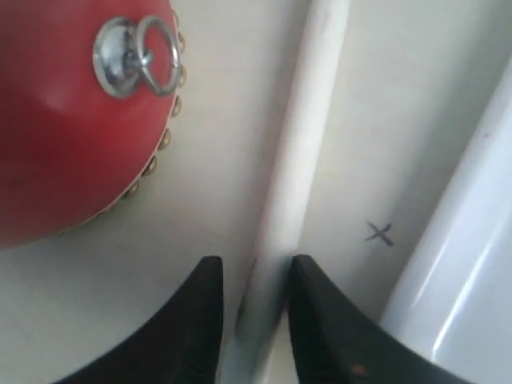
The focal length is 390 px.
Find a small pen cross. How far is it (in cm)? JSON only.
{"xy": [380, 234], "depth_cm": 13.1}
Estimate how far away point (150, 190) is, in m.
0.161
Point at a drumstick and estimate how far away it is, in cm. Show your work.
Pixel: (308, 136)
Edge pixels: (268, 187), (308, 197)
Size in the image = √((308 − 268)² + (197 − 187)²) = 41 px
Real size ≈ 1.4 cm
Distance from the camera = focal length × real size / size in the image = 390 × 1.4 / 41 = 13.3 cm
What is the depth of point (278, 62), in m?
0.158
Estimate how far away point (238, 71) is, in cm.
16.2
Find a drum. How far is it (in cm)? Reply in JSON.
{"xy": [73, 136], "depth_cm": 10.0}
